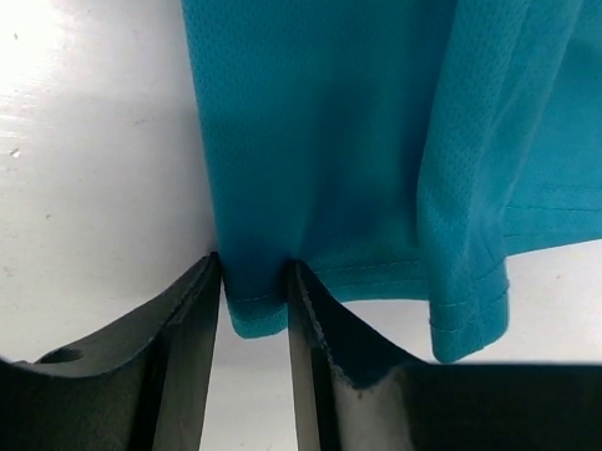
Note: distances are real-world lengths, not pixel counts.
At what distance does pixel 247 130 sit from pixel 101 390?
0.261 feet

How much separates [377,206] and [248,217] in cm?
3.8

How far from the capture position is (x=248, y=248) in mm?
140

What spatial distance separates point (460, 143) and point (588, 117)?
5.3 cm

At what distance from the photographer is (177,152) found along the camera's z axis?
0.12 meters

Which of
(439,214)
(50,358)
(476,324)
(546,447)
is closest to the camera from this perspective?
(546,447)

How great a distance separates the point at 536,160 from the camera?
0.503 ft

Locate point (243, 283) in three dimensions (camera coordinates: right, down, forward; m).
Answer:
(-0.017, 0.017, 0.147)

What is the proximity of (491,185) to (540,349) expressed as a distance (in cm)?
13.2

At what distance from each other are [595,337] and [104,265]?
0.760 ft

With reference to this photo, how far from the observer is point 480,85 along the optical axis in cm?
11.4

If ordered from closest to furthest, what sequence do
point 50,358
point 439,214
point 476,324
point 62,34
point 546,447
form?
point 546,447 < point 50,358 < point 62,34 < point 439,214 < point 476,324

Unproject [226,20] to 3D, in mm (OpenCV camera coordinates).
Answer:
(-16, -43, 101)

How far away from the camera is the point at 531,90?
0.415 feet

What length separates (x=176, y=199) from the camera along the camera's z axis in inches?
5.25

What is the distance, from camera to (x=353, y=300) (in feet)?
0.55

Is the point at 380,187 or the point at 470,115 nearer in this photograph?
the point at 470,115

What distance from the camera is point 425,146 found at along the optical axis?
0.13 m

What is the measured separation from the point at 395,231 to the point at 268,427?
11.8 cm

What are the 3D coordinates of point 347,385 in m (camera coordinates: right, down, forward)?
(0.004, 0.013, 0.041)

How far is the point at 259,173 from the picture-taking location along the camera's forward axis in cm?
12.7

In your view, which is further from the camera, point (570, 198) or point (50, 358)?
point (570, 198)
